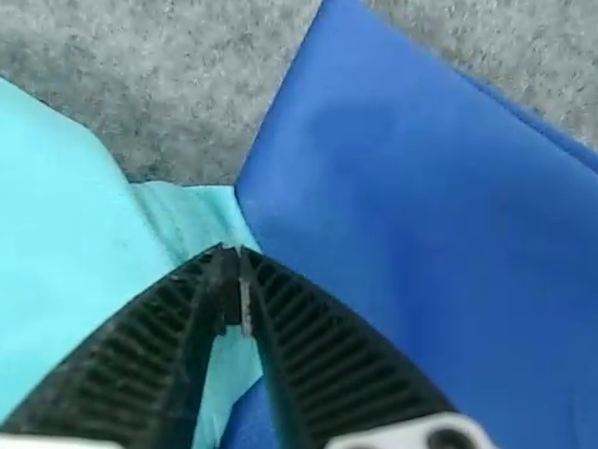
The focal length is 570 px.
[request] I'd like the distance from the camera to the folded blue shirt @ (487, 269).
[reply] 0.151m
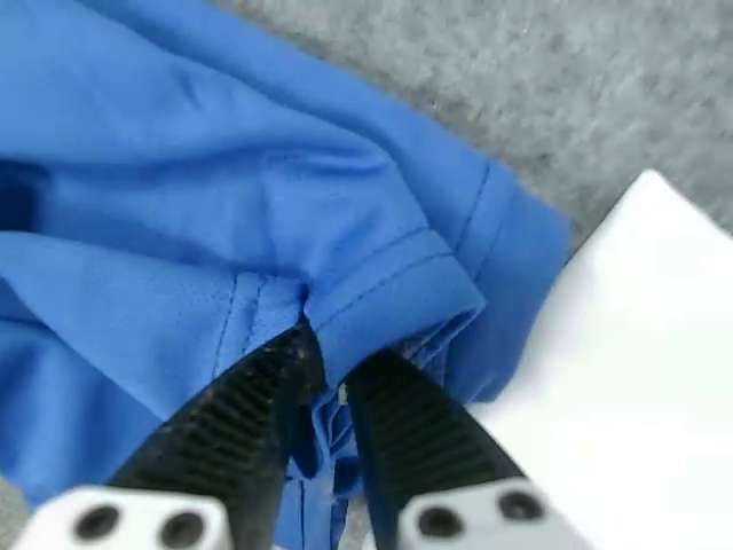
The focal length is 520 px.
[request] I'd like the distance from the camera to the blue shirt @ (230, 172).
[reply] 0.121m
